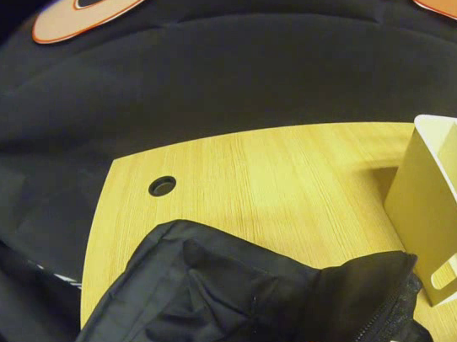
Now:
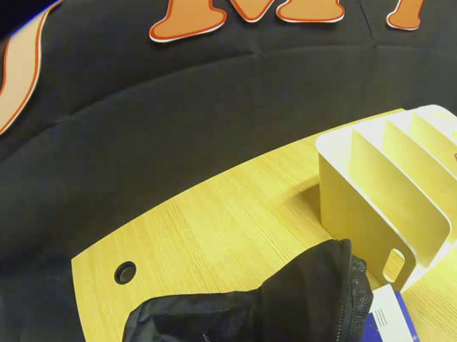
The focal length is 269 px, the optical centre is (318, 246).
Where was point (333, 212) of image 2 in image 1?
[403, 198]
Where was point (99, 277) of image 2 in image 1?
[133, 183]
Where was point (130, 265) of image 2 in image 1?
[170, 181]
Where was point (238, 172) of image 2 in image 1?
[316, 131]
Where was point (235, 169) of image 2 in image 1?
[315, 128]
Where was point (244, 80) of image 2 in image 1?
[360, 44]
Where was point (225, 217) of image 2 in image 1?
[288, 168]
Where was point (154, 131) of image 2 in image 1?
[252, 62]
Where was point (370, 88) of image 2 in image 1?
out of view
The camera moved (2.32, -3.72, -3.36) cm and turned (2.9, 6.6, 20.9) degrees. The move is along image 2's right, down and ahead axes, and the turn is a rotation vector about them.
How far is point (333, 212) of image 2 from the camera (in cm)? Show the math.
Match in image 1: (403, 198)
Lens distortion: too large to triangulate
Depth ≈ 44.7 cm
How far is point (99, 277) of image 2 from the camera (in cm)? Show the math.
Match in image 1: (133, 183)
Lens distortion: too large to triangulate
Depth ≈ 43.3 cm
